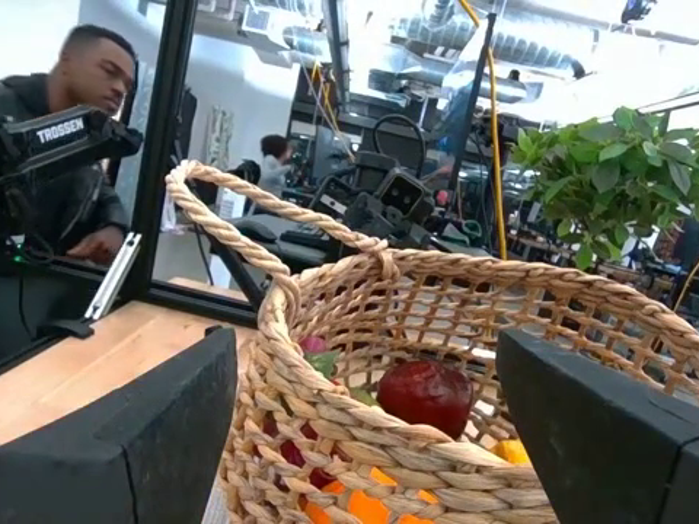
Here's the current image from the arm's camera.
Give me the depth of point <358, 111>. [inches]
194.4 in.
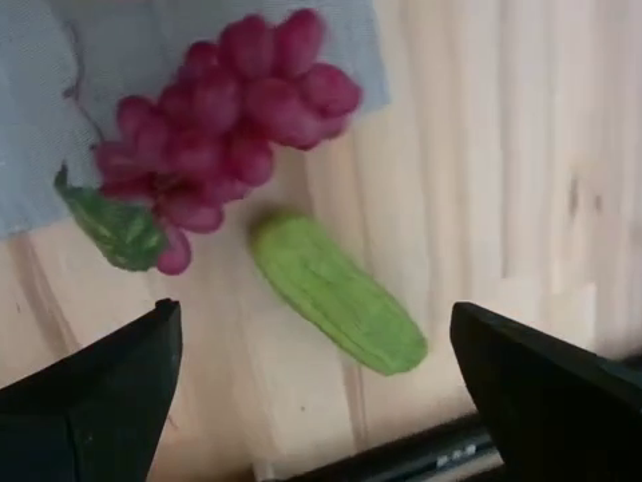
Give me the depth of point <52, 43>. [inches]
6.9 in.
